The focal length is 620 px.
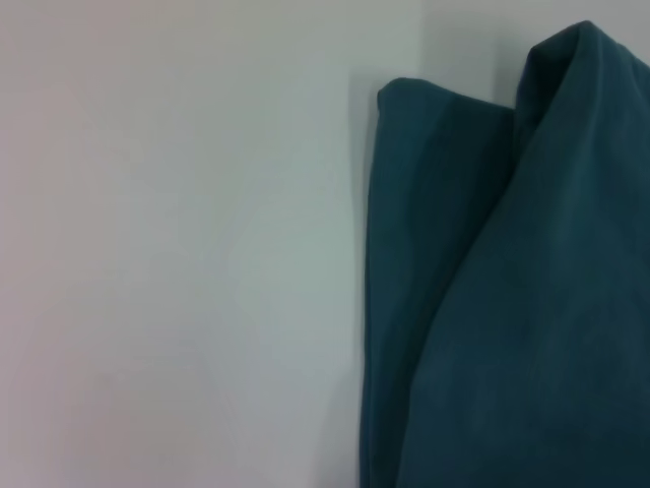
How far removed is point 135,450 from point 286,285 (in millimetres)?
71

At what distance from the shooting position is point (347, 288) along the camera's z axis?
0.726 feet

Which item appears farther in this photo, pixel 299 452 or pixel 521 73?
pixel 521 73

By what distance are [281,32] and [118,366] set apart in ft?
0.463

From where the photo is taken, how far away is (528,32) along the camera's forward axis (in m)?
0.281

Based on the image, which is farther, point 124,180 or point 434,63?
point 434,63

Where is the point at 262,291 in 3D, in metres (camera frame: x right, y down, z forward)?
(-0.019, 0.015, 0.212)

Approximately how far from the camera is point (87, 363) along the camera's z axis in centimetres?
18.9

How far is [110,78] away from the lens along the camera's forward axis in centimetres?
21.9

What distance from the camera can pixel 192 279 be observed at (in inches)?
8.12

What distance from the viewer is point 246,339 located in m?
0.205

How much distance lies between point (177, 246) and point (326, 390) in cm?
7.0

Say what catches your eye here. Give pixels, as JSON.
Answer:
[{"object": "blue shirt", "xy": [508, 305]}]

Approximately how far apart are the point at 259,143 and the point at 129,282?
2.72 inches

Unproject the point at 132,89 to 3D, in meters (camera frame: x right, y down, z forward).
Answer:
(-0.065, -0.055, 0.220)

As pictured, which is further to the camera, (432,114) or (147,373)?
(432,114)

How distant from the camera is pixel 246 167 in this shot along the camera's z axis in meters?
0.224

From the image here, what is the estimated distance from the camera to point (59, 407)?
0.184 metres
